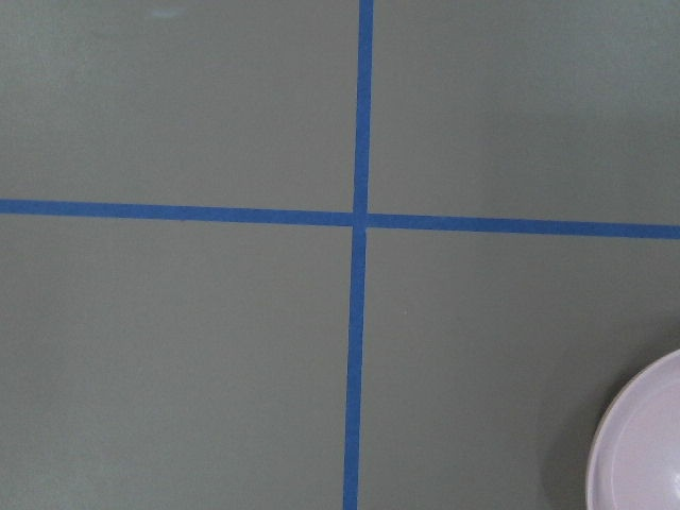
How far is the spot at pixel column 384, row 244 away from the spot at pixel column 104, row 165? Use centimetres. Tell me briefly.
Straight line: 20.3 cm.
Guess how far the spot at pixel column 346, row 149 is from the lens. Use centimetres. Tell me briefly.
About 34.9 cm.
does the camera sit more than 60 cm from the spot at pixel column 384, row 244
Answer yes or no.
no
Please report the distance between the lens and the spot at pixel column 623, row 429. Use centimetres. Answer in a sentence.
The depth is 33.8 cm.
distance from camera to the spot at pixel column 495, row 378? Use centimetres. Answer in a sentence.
Its depth is about 34.6 cm.
